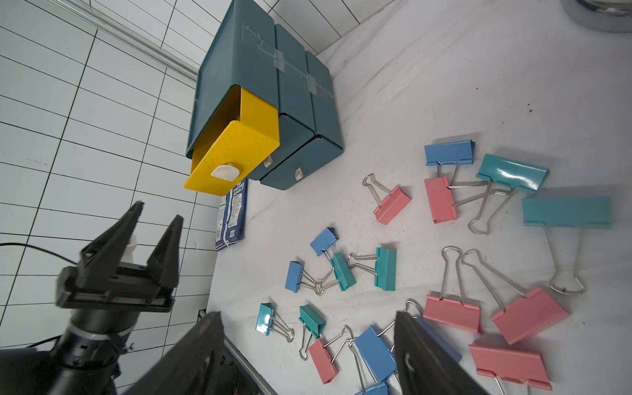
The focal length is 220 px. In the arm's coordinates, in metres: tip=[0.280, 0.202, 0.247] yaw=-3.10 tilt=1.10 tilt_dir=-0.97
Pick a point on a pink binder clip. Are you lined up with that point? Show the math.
Pink binder clip: at (457, 314)
Going straight down, the gripper lands at: (459, 308)
Offset right in the picture ≈ -0.002 m
Offset up in the picture ≈ -0.005 m
Picture right, in the arm's axes = (cos(yaw), sin(yaw)) = (cos(-3.10), sin(-3.10)) = (-0.999, -0.042)
Picture up, in the arm's axes = (-sin(yaw), cos(yaw)) = (0.042, -0.999)
Move = offset right * picture right + offset up * picture up = -0.002 * (-0.999, -0.042) + (-0.005) * (0.042, -0.999) = (0.002, 0.005) m
Target = tip + move = (0.280, 0.202) + (0.002, 0.005) = (0.282, 0.207) m
Distance to move = sqrt(0.002^2 + 0.005^2) = 0.005 m
Lined up (within 0.02 m)? 0.005 < 0.02, so yes
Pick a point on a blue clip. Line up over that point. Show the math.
Blue clip: at (326, 240)
Going straight down, the gripper lands at: (459, 308)
Offset right in the picture ≈ -0.181 m
Offset up in the picture ≈ 0.095 m
Picture right, in the arm's axes = (cos(yaw), sin(yaw)) = (cos(-3.10), sin(-3.10)) = (-0.999, -0.042)
Picture up, in the arm's axes = (-sin(yaw), cos(yaw)) = (0.042, -0.999)
Move = offset right * picture right + offset up * picture up = -0.181 * (-0.999, -0.042) + 0.095 * (0.042, -0.999) = (0.185, -0.087) m
Target = tip + move = (0.280, 0.202) + (0.185, -0.087) = (0.465, 0.115) m
Distance to move = sqrt(0.185^2 + (-0.087)^2) = 0.204 m
Lined up already (within 0.02 m)? 0.204 >= 0.02, so no
